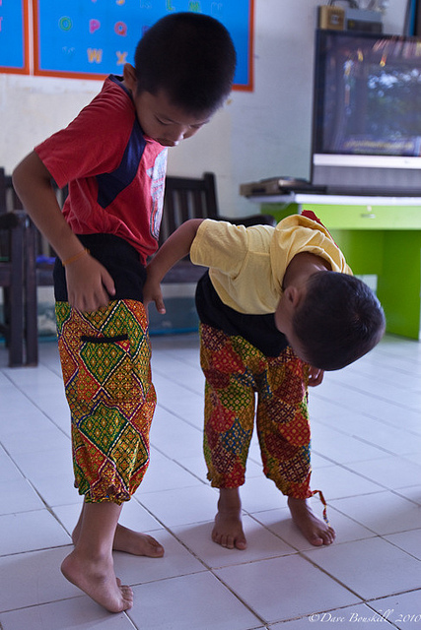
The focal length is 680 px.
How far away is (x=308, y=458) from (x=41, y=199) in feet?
2.48

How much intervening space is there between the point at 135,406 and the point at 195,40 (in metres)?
0.58

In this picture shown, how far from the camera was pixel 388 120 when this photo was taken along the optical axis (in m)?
3.63

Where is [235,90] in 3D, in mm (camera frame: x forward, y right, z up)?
(3816, 138, 1263)

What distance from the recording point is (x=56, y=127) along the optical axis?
3.53 meters

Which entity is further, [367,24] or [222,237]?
[367,24]

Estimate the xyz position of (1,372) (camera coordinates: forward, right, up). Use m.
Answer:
(2.82, -0.87, -0.24)

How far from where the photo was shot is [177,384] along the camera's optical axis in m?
2.68

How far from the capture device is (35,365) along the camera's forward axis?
295 cm

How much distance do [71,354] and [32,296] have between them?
183cm

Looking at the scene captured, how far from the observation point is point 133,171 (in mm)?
1093

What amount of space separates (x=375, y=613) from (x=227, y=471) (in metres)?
0.41

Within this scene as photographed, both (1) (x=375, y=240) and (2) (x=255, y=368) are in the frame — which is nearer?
(2) (x=255, y=368)

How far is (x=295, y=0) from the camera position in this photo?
3.87 m

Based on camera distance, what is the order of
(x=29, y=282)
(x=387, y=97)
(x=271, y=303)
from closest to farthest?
(x=271, y=303), (x=29, y=282), (x=387, y=97)

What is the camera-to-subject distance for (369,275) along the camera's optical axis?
4117 millimetres

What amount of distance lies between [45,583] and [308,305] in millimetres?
655

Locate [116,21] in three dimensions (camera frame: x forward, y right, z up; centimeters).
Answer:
(352, -48, 152)

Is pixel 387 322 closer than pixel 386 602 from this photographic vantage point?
No

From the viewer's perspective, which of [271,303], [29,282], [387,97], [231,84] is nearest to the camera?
[231,84]

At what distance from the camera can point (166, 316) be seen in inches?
152

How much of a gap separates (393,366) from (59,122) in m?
2.08

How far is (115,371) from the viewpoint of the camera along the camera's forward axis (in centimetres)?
111
